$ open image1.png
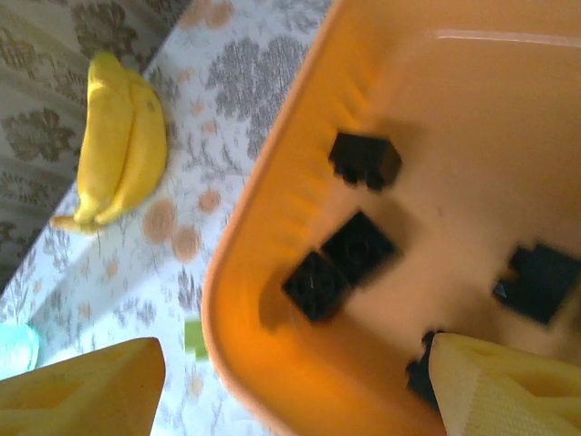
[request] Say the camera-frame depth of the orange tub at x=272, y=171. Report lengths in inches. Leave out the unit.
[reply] 7.4
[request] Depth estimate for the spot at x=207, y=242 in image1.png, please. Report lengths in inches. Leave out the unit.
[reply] 10.9
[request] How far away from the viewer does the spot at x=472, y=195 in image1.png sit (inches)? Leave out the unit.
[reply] 7.5
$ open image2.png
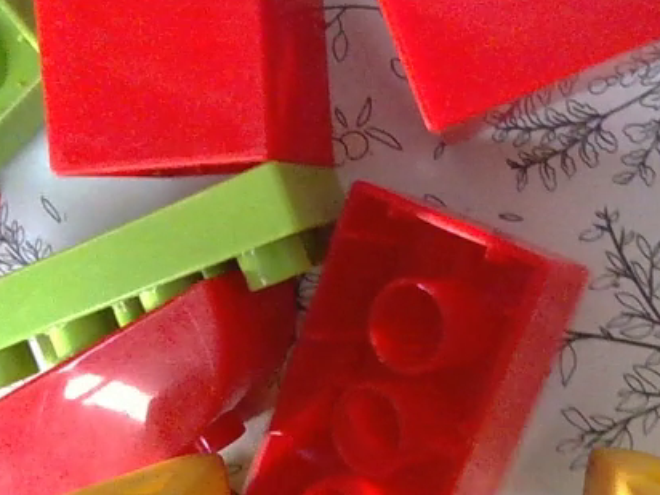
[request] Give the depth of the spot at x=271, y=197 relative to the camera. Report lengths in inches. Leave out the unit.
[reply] 3.2
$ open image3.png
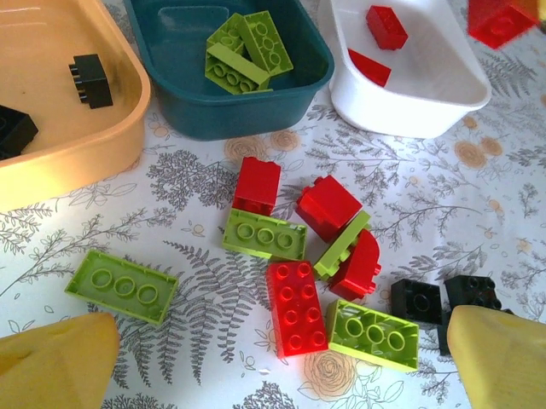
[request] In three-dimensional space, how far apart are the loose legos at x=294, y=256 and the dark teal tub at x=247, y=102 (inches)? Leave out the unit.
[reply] 4.9
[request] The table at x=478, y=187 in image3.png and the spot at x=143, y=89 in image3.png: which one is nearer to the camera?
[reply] spot at x=143, y=89 in image3.png
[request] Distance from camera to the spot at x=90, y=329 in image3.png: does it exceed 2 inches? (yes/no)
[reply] yes
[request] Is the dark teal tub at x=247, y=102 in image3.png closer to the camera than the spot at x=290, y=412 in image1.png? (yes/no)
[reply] no
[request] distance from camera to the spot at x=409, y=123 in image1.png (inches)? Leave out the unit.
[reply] 8.5
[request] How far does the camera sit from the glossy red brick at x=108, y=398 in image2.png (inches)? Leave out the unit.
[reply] 3.5
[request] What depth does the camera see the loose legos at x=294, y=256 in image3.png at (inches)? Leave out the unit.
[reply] 10.2
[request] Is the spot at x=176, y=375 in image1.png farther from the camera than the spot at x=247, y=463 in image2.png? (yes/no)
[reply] yes
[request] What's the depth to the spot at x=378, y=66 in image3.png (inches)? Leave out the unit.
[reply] 14.8
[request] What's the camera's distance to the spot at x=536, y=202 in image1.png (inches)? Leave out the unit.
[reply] 6.9
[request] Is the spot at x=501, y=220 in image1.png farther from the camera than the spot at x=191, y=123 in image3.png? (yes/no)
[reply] no
